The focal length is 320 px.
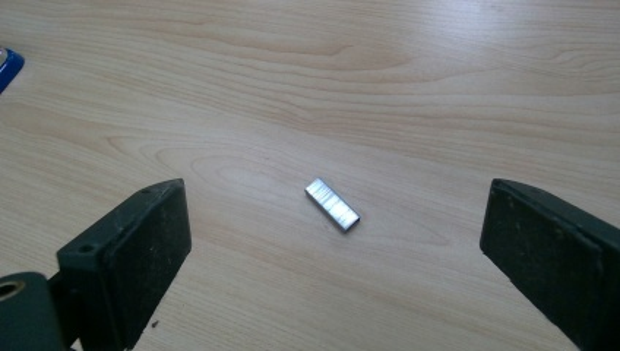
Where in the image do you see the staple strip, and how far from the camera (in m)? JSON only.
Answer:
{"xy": [332, 205], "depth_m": 0.190}

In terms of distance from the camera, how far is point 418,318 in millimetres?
165

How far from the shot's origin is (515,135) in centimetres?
20.0

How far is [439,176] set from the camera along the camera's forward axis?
196 mm

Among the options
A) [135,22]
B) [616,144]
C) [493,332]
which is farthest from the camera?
[135,22]

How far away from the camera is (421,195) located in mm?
192

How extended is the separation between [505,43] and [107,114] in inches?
12.17

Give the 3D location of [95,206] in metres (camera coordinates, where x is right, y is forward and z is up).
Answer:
(-0.148, 0.218, -0.022)

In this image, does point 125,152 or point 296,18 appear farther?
point 296,18

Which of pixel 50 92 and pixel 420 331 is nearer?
pixel 420 331

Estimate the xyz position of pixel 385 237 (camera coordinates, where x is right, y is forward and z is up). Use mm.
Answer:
(44, 184, -36)

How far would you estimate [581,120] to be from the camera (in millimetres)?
198

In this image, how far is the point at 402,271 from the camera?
0.576 ft

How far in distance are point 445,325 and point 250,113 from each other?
182 millimetres

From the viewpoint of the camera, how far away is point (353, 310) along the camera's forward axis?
0.170 metres

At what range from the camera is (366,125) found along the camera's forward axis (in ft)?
0.713

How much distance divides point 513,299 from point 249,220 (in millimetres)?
152

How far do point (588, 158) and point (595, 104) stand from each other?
4.1cm
